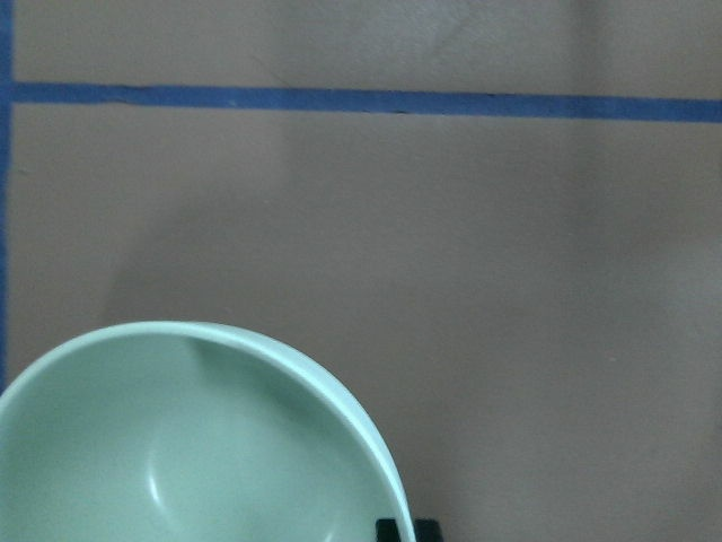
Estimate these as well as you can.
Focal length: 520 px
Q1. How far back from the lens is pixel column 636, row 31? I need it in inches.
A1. 8.9 inches.

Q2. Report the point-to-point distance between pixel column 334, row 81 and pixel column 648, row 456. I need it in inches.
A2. 8.6 inches.

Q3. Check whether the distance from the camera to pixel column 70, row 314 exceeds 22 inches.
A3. Nope.

